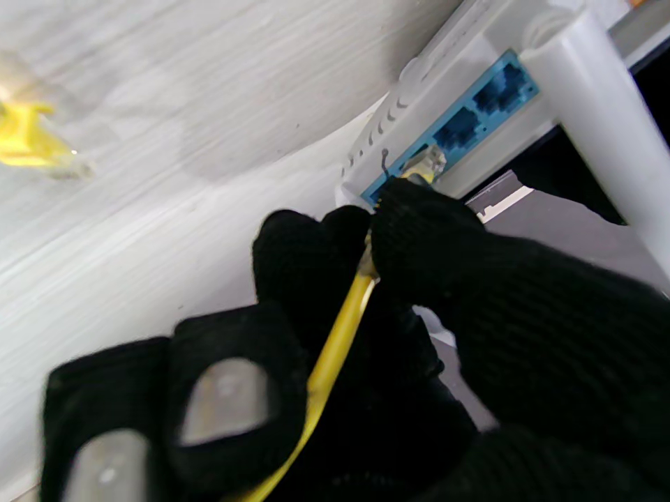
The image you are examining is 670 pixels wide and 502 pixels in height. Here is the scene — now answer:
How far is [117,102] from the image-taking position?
11.2 centimetres

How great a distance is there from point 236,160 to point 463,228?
12.6cm

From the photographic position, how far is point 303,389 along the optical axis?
0.065 m

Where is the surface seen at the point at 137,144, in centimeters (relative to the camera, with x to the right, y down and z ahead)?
(-6.4, -3.5, 13.0)

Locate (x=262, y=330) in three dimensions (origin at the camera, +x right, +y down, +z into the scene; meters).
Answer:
(-0.013, 0.014, 0.070)

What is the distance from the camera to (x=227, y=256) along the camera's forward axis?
26.5 cm

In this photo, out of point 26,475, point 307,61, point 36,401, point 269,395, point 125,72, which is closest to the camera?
point 269,395

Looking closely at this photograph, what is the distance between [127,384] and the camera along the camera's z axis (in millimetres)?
68

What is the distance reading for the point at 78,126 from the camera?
111 mm

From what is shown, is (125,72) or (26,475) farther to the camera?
(26,475)

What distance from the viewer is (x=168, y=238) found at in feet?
0.638

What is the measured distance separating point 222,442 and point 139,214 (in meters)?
0.130

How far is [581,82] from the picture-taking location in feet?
0.246

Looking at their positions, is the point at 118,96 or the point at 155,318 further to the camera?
the point at 155,318

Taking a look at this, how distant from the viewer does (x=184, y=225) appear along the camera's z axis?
0.194 metres

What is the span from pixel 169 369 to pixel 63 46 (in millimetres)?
77

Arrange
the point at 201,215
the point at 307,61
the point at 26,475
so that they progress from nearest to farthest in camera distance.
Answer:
the point at 307,61, the point at 201,215, the point at 26,475

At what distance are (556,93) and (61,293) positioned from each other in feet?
0.660

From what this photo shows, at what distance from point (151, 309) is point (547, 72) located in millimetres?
258

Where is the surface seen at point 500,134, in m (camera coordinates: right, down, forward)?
(0.045, -0.031, 0.099)

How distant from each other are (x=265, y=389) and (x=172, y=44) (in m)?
0.096

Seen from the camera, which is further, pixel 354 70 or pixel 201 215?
pixel 201 215

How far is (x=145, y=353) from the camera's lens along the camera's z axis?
0.245 ft
